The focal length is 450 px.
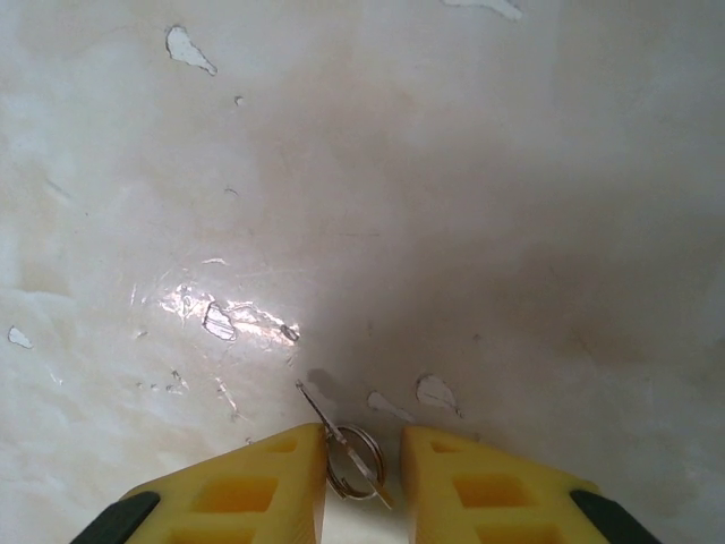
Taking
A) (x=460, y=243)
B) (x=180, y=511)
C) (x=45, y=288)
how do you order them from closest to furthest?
(x=180, y=511) < (x=460, y=243) < (x=45, y=288)

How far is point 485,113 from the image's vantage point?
7.5 centimetres

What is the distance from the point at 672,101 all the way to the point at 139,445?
0.420ft

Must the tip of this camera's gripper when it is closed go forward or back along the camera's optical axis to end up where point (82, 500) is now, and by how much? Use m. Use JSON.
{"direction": "forward", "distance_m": 0.021}

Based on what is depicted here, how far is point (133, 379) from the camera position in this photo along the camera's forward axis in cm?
10.3

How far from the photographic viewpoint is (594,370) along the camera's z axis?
80 mm

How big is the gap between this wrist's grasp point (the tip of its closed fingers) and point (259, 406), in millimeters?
24

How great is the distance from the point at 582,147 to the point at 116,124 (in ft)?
0.290

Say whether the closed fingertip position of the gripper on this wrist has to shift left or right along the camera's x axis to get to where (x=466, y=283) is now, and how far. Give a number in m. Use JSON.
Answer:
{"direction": "right", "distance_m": 0.018}

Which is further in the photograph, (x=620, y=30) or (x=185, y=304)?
(x=185, y=304)

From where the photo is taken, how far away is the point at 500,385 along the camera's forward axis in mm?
84

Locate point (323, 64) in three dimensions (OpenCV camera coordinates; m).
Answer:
(-0.007, -0.038, 0.079)

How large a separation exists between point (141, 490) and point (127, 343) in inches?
1.74

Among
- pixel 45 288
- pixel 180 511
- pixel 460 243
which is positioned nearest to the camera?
pixel 180 511

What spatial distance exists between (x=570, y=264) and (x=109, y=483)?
119mm

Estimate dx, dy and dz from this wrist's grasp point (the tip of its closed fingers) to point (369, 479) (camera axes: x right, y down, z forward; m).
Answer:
(0.001, 0.007, -0.001)

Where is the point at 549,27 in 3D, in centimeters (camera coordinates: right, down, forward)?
(3.0, -3.9, 7.0)

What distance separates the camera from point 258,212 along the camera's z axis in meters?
0.087

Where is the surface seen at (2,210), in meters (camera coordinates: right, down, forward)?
(-0.082, -0.015, 0.100)

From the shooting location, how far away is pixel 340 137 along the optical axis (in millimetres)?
81

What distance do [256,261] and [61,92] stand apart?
5.4 cm

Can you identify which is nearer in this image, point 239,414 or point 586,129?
point 586,129

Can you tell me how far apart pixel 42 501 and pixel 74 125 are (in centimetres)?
9.8

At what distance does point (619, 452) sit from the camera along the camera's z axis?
0.082m

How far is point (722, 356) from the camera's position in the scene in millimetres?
75

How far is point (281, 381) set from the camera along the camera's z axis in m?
0.094

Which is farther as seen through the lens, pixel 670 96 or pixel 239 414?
pixel 239 414
